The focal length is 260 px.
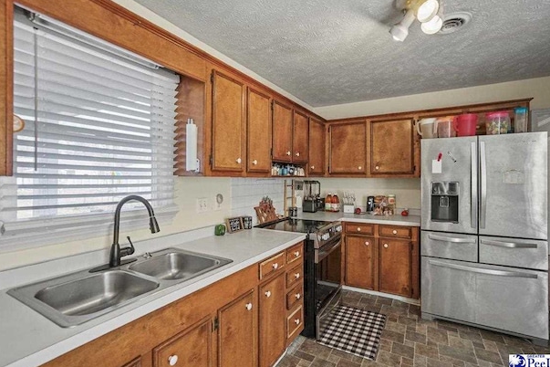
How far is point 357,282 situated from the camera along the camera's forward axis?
3216 millimetres

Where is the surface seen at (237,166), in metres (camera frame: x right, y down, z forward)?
(-0.29, -0.13, 2.07)

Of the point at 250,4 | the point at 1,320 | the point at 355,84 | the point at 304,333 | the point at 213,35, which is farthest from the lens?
the point at 355,84

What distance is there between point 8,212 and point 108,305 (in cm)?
62

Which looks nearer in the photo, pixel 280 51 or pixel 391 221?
pixel 280 51

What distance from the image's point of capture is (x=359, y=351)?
216 cm

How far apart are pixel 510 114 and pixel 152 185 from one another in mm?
3469

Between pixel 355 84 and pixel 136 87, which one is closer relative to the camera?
pixel 136 87

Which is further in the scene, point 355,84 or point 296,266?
point 355,84

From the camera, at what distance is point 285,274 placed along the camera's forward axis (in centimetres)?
203

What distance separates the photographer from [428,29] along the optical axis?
1620 mm

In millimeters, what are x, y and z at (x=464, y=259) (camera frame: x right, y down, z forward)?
(1796, 720, 2463)

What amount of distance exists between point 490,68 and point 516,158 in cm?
94

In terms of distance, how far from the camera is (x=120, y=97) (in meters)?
1.60

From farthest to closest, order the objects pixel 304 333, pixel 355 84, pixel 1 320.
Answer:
pixel 355 84
pixel 304 333
pixel 1 320

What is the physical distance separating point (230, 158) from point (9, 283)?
1.33 m

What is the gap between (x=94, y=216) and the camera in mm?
1493

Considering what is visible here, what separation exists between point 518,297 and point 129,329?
2.98 metres

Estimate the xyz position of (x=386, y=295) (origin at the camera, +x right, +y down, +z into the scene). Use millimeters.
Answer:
(1321, 1323, 3104)

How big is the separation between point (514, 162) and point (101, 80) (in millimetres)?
3212

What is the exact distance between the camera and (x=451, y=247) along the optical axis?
2519 millimetres

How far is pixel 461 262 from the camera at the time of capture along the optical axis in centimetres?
247

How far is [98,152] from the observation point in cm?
151
